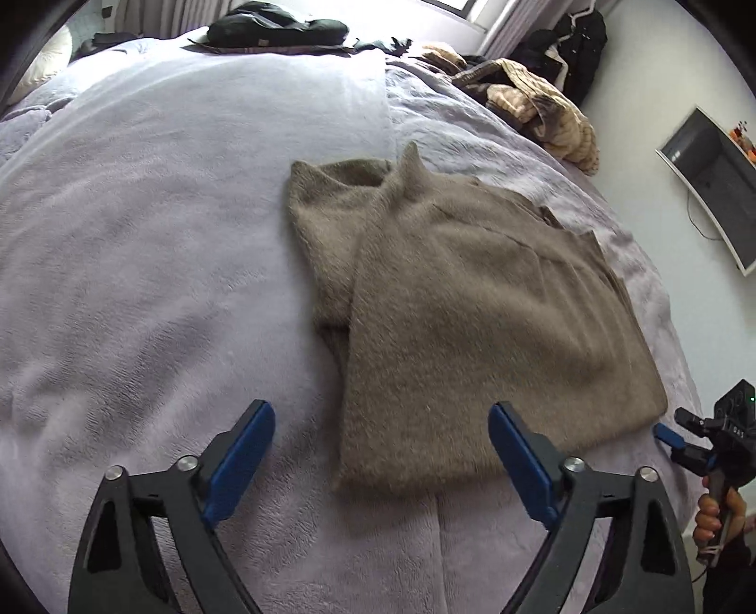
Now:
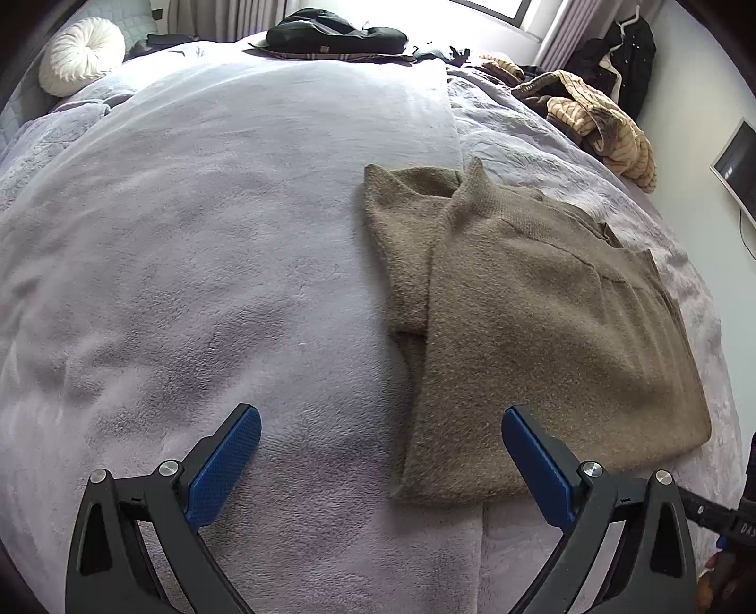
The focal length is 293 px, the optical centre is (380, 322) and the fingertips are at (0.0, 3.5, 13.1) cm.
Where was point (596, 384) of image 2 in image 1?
[541, 363]
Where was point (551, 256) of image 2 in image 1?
[484, 239]
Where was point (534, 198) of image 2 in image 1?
[470, 183]
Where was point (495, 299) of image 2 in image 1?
[426, 282]
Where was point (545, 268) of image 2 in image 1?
[477, 251]
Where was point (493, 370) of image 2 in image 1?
[426, 353]
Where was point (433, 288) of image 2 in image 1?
[359, 272]
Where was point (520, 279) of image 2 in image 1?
[452, 261]
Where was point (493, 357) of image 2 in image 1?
[425, 339]
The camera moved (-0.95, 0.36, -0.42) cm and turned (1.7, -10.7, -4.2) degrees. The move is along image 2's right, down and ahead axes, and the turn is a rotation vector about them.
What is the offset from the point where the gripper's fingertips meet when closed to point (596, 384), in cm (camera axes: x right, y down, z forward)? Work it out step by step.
Match in image 1: (541, 363)
Lens distortion: too large to triangulate
Estimated depth ≈ 16.3 cm
Right of the camera ≈ 15.4 cm
Down from the camera ≈ 4.5 cm
From the fingertips = (right, down, depth) − fingertips = (15.4, 4.5, 16.3) − (0.0, 3.5, 13.1) = (15.4, 1.0, 3.2) cm
If I closed now, would that point be between the fingertips? no
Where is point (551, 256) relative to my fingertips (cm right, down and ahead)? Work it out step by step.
Match in image 1: (484, 239)
Lens distortion: too large to triangulate
Estimated depth ≈ 21.2 cm
Right of the camera ≈ 14.4 cm
Down from the camera ≈ -5.5 cm
From the fingertips = (right, down, depth) − fingertips = (14.4, -5.5, 21.2) − (0.0, 3.5, 13.1) = (14.4, -9.0, 8.1) cm
If I closed now, would that point be between the fingertips? no
